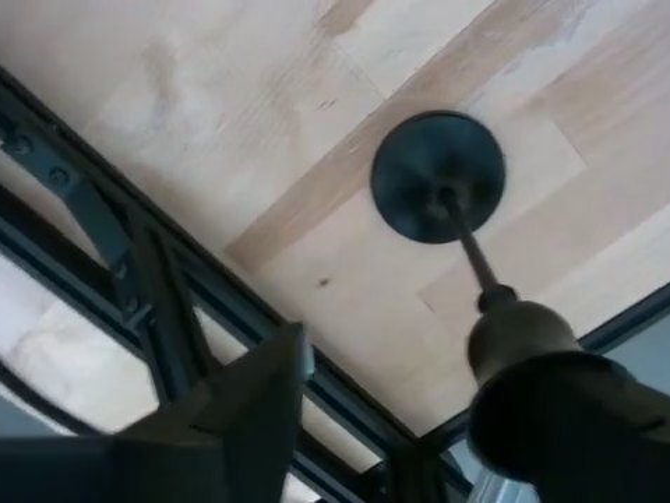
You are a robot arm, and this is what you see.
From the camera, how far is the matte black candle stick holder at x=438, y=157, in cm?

Close to 21.9 cm.

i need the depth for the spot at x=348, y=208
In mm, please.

Somewhere near 243 mm.

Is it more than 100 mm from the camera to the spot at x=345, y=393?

yes

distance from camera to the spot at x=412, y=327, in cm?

Roughly 27.2 cm from the viewpoint.

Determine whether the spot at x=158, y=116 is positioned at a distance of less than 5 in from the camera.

no

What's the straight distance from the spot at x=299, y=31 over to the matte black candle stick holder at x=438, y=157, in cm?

Approximately 8.7 cm.

